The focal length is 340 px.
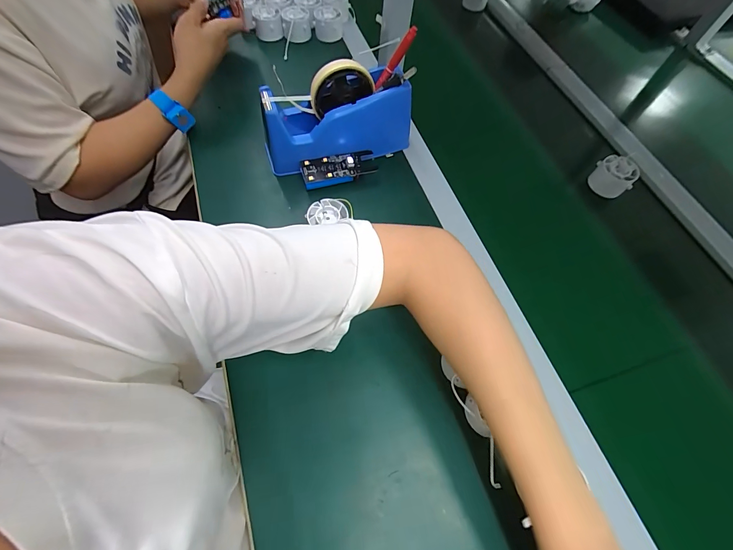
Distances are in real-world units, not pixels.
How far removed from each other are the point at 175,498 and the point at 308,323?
0.413 ft

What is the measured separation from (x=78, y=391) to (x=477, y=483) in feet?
1.030

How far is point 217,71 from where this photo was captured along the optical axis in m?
0.512

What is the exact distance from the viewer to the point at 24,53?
356 mm

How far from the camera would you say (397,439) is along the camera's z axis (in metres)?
0.329

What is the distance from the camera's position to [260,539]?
29.1cm

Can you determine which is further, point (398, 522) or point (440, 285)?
point (398, 522)

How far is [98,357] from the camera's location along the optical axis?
0.159 meters

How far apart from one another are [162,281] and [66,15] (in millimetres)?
457

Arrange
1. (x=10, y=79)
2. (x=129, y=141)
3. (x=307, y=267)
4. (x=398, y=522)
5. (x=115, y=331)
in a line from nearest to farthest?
(x=115, y=331)
(x=307, y=267)
(x=398, y=522)
(x=10, y=79)
(x=129, y=141)

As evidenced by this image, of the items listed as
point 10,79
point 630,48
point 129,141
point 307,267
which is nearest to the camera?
point 307,267

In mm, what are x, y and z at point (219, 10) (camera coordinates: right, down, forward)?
(-198, -358, 454)

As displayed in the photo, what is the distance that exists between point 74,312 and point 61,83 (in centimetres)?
41.9

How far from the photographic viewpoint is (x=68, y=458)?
0.481 feet

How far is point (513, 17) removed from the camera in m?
0.752

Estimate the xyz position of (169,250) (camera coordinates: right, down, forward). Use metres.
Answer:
(-0.106, -0.013, 0.181)

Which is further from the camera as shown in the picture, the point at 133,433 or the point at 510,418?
the point at 510,418

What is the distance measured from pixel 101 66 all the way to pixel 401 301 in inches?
19.96

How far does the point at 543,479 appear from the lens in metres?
0.221

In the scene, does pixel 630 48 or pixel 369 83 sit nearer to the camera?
pixel 369 83

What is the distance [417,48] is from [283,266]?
44.3 centimetres

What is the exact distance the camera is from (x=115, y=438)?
16.1cm

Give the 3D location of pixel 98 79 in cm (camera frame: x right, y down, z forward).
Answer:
(-35.1, -25.6, 43.9)
